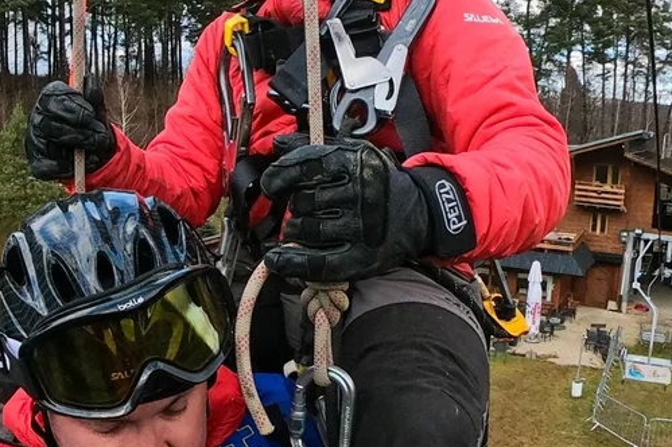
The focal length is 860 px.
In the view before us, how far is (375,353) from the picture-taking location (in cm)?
198

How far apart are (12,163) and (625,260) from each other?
18958mm

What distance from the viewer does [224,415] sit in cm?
204

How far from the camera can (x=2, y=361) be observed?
1963mm

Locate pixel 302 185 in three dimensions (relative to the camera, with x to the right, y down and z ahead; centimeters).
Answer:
(-8, -8, 186)

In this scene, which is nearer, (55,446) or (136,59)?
(55,446)

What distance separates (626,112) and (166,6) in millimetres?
30683

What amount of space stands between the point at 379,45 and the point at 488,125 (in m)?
0.38

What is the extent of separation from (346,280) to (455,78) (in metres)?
0.75

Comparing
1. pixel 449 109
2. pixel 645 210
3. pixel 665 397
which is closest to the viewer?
pixel 449 109

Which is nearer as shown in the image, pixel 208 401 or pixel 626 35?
pixel 208 401

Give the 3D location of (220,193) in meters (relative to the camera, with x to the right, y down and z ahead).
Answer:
(-0.45, -0.11, 3.26)

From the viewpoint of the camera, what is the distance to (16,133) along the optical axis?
2578cm

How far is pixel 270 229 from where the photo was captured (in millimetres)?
2611

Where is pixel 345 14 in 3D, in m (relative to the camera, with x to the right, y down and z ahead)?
(0.02, -0.58, 2.42)

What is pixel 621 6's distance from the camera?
131 ft

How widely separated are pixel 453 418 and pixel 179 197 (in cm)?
155

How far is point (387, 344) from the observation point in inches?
78.5

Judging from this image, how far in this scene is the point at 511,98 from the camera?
2311 mm

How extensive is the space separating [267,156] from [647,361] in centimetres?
1939

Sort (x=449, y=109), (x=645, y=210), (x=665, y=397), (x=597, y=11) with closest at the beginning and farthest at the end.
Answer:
(x=449, y=109) < (x=665, y=397) < (x=645, y=210) < (x=597, y=11)

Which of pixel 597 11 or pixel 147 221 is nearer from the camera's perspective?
pixel 147 221

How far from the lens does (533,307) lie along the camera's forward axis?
1977 cm
